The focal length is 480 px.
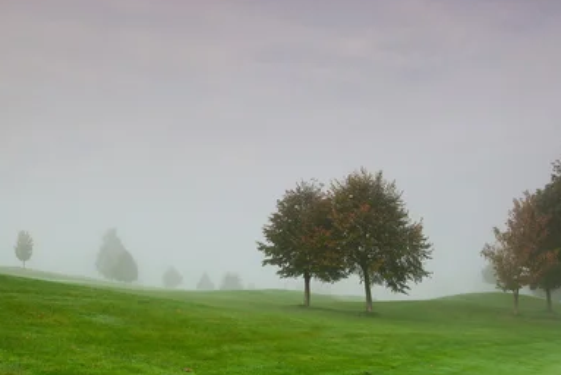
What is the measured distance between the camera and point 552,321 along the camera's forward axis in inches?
2090

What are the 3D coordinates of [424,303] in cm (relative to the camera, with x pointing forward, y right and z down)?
(5839, 1764, 1451)

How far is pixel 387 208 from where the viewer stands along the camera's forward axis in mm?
49321

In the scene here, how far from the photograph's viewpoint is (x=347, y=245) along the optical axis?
156 ft

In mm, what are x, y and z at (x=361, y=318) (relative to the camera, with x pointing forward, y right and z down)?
(42526, 7265, 11967)

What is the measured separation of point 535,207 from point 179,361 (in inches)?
2172

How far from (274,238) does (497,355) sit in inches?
1101

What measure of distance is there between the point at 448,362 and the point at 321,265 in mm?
25320

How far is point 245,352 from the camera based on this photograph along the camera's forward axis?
66.7 ft

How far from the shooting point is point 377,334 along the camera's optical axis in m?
29.9

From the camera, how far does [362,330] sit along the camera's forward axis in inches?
1245

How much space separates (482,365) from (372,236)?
24145 millimetres

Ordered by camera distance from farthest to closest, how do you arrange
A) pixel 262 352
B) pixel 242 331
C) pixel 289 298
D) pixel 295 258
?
pixel 289 298
pixel 295 258
pixel 242 331
pixel 262 352

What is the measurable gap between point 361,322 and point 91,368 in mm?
26023

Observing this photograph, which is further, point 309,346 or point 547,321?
point 547,321

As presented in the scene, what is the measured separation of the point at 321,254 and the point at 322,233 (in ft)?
6.94

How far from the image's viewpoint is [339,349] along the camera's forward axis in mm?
23580

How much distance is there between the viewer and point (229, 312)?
105 feet

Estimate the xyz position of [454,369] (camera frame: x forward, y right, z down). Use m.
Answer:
(21.83, 8.08, 8.53)

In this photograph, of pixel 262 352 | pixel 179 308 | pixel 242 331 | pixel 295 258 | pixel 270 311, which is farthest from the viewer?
pixel 295 258

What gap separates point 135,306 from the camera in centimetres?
2637

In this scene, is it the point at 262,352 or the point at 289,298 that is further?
the point at 289,298

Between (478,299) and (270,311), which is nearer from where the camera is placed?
(270,311)
